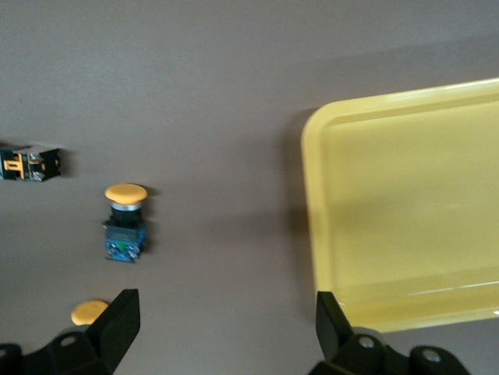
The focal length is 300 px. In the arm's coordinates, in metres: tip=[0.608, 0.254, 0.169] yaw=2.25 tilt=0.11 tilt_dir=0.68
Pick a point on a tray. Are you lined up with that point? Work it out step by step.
Tray: pixel (405, 211)
Spot straight below the gripper: (239, 207)
Gap right in the image: about 0.185 m
Gap up in the image: about -0.008 m
Image right, in the arm's axes = (cos(yaw), sin(yaw)) = (cos(2.25), sin(2.25)) = (-0.628, 0.778)
Image up, in the arm's axes = (-sin(yaw), cos(yaw)) = (-0.778, -0.628)
Move = gap right * image right + gap up * image up = 0.185 * (-0.628, 0.778) + (-0.008) * (-0.778, -0.628) = (-0.110, 0.149) m
Target = tip + move = (0.608, 0.254) + (-0.110, 0.149) = (0.498, 0.403) m
Distance to move = sqrt((-0.110)^2 + 0.149^2) = 0.185 m
Lined up (within 0.02 m)? 0.185 >= 0.02, so no
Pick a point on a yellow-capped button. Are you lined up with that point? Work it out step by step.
Yellow-capped button: pixel (125, 223)
Spot straight below the gripper: (239, 207)
Gap right in the image: about -0.117 m
Gap up in the image: about -0.007 m
Image right, in the arm's axes = (cos(yaw), sin(yaw)) = (cos(2.25), sin(2.25)) = (-0.628, 0.778)
Image up, in the arm's axes = (-sin(yaw), cos(yaw)) = (-0.778, -0.628)
Move = gap right * image right + gap up * image up = -0.117 * (-0.628, 0.778) + (-0.007) * (-0.778, -0.628) = (0.079, -0.087) m
Target = tip + move = (0.608, 0.254) + (0.079, -0.087) = (0.687, 0.167) m
Distance to move = sqrt(0.079^2 + (-0.087)^2) = 0.118 m
Lined up (within 0.02 m)? 0.118 >= 0.02, so no
